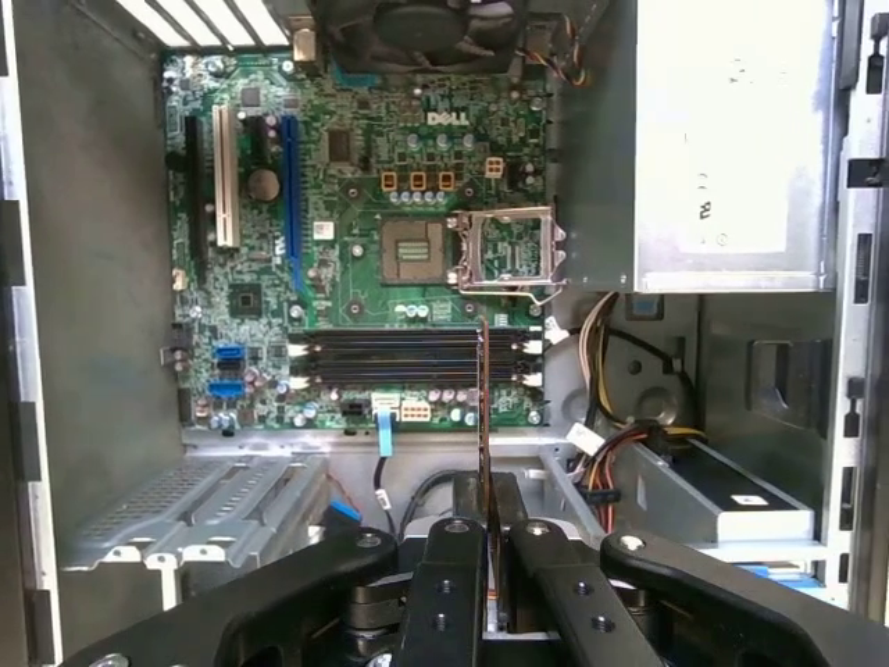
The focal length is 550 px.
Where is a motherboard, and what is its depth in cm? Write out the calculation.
Location: (359, 216)
Edge pixels: (172, 242), (552, 241)
Span in pixels = √((552 - 172)² + (242 - 241)²) = 380 px
Actual span ≈ 24.6 cm
Distance from the camera = focal length × actual span / span in pixels = 550 × 24.6 / 380 = 35.6 cm
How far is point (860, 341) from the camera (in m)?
0.213
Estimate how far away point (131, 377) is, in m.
0.316
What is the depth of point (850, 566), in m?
0.222
